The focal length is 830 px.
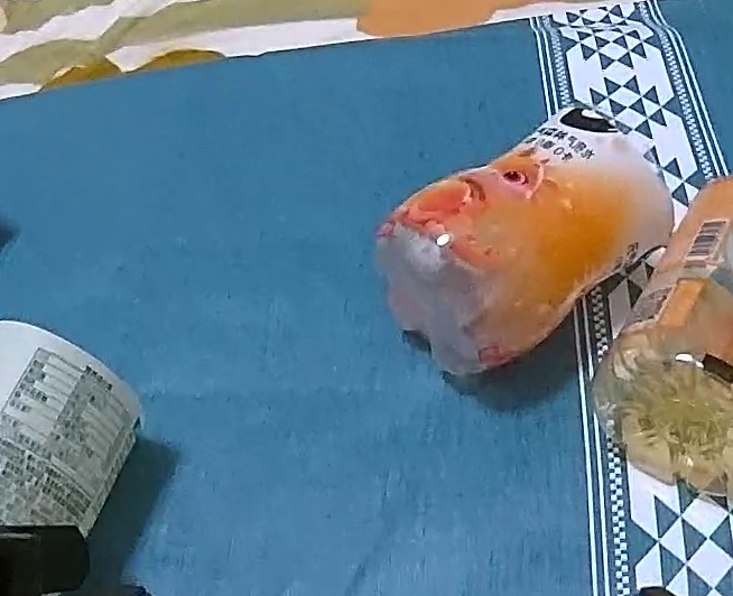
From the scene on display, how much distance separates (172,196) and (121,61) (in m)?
0.523

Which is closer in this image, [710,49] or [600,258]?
[600,258]

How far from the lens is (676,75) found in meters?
0.357

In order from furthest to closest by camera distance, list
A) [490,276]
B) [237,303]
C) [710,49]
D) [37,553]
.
[710,49] → [237,303] → [490,276] → [37,553]

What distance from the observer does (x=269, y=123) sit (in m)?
0.379

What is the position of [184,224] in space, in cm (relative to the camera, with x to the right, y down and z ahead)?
(-7.6, -3.2, 34.6)

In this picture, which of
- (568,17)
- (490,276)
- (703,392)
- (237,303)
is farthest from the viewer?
(568,17)

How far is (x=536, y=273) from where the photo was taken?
0.782ft

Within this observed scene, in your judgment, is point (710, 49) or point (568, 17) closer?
point (710, 49)

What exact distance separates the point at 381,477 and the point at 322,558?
0.104 ft

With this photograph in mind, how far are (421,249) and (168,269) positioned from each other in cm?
13.1

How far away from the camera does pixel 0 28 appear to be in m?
0.946

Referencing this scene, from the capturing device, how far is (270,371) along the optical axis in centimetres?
29.0

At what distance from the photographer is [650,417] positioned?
0.222m

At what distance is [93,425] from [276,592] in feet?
0.242

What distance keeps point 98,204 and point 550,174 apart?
0.212 m

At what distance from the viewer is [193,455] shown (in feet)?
0.896

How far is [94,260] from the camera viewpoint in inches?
13.49

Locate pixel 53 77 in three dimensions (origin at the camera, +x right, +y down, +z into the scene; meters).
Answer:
(-0.330, -0.240, 0.827)

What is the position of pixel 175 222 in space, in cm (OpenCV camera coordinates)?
(-8.0, -3.3, 34.8)

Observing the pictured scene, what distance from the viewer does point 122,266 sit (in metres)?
0.337

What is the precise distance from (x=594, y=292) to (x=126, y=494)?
17.4 centimetres

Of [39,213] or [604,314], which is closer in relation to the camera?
[604,314]
